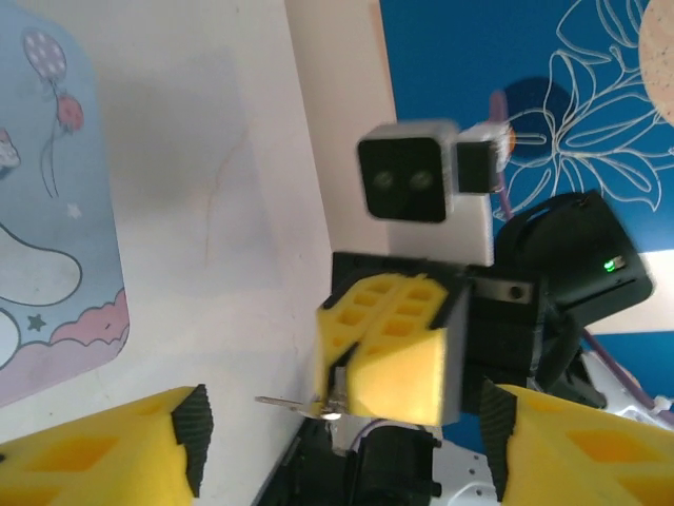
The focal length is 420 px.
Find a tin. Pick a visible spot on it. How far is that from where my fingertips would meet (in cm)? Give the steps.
Where the fingertips would meet: at (344, 406), depth ≈ 9.4 cm
Tin: at (42, 211), depth ≈ 13.9 cm
Forward = object depth − fingertip depth = 13.9 − 9.4 = 4.5 cm
Right of the fingertips ≈ -10.2 cm
Down from the fingertips ≈ -4.9 cm
Distance = √(forward² + right² + down²) = √(4.5² + (-10.2)² + (-4.9)²) = 12.2 cm
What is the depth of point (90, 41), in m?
0.259
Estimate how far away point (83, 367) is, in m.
0.148
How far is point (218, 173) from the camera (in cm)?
38.1
